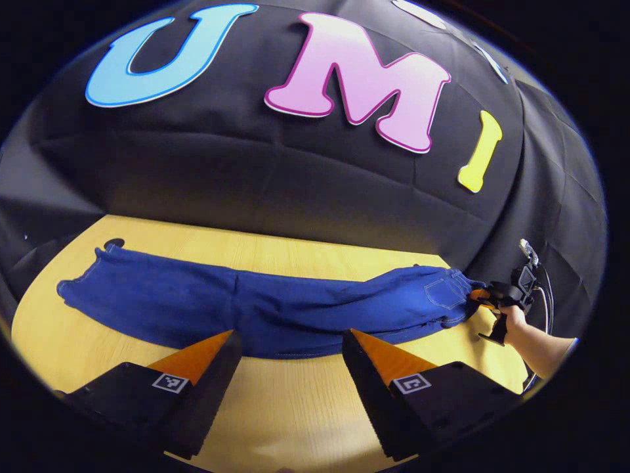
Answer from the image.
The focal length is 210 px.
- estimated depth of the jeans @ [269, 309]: 32.4 centimetres
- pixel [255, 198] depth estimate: 41.1 centimetres
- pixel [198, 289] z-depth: 31.0 centimetres
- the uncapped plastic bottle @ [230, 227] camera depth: not in this picture
